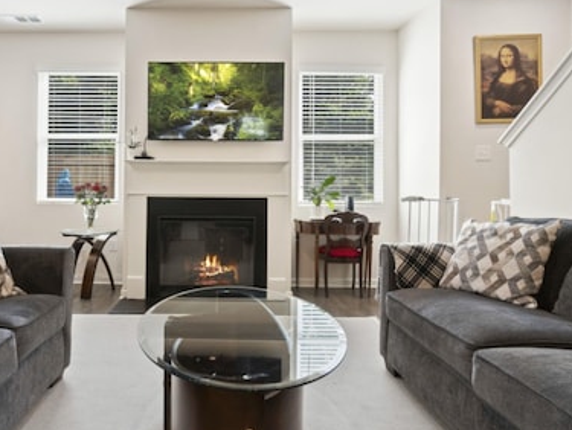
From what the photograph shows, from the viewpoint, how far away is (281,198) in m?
4.83

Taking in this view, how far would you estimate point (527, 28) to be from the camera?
4.91 m

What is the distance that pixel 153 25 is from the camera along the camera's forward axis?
4720mm

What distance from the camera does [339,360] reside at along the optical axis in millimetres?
1595

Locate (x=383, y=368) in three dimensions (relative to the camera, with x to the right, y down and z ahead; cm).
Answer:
(50, 81, 279)

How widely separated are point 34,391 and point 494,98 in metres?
4.34

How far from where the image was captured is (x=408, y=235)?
17.7 ft

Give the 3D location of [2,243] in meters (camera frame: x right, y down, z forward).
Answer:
(-2.94, 0.29, 5.10)

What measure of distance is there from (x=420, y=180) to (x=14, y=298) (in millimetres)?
3899

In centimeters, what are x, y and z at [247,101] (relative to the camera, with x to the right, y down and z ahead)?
(-36, -101, 479)

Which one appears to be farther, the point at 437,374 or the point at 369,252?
the point at 369,252

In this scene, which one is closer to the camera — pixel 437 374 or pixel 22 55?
pixel 437 374

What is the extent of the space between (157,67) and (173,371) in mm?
3852

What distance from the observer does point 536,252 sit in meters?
2.46

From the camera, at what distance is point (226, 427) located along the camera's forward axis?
1.26 m

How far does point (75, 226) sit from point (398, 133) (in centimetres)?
347

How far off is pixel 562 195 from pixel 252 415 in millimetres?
2558

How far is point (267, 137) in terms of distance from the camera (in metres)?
4.81

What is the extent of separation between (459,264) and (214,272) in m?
2.69

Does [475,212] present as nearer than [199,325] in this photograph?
No

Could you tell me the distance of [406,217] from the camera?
214 inches
